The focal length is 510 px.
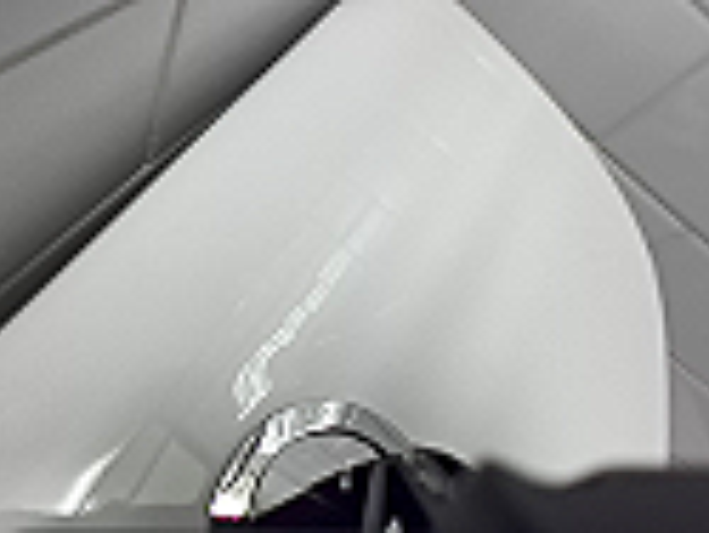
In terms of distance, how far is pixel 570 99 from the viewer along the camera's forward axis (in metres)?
0.334

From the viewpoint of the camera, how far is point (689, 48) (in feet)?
0.947

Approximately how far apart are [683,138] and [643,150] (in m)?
0.021

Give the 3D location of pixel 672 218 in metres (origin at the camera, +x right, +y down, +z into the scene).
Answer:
(0.205, -0.031, 0.344)

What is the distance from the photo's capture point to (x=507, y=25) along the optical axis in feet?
1.073

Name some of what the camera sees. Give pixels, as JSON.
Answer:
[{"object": "shiny round flush button", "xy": [297, 439]}]

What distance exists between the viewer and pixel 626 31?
0.298 m

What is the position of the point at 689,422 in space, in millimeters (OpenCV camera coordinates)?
(275, 129, 435)

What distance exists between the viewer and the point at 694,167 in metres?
0.321

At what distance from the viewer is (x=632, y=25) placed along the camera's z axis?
0.971 feet

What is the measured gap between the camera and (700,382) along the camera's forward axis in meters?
0.405

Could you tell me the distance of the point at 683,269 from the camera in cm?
35.9
